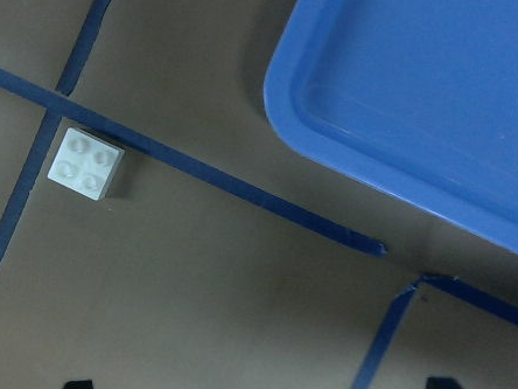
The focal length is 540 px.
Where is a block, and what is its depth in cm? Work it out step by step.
Position in the image: (86, 162)
Opposite edges: (57, 151), (114, 177)
Apparent span = √((114 - 57)² + (177 - 151)²) = 63 px
True span ≈ 3.5 cm
Depth = focal length · true span / apparent span = 540 · 3.5 / 63 = 30.0 cm
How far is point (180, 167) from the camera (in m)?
0.317
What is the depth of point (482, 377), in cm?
32.4
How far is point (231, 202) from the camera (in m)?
0.319
